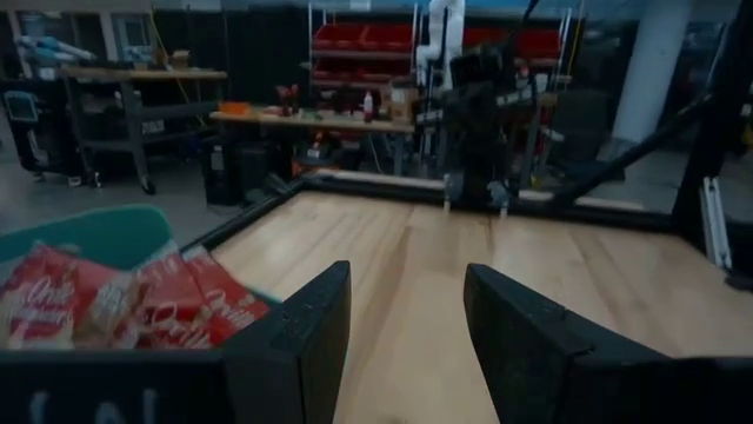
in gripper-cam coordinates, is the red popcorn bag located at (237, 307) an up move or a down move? down
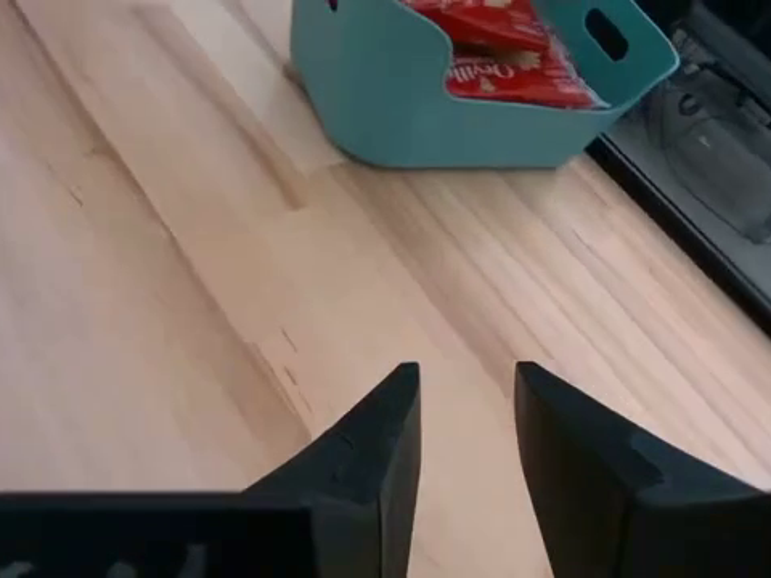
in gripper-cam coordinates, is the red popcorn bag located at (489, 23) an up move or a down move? up
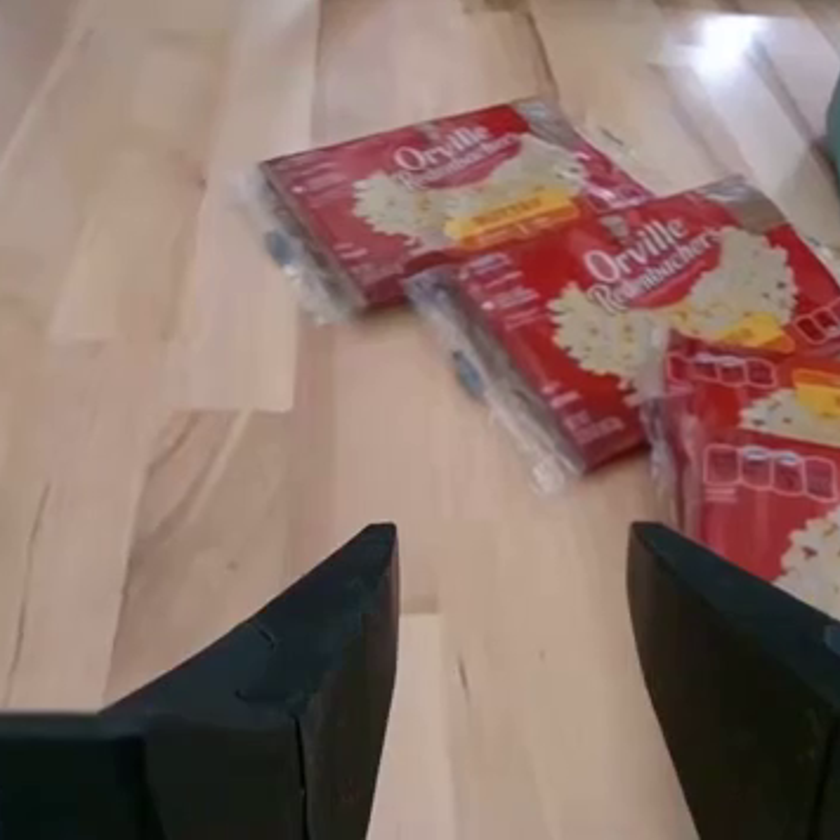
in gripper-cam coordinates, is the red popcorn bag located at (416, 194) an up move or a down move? up
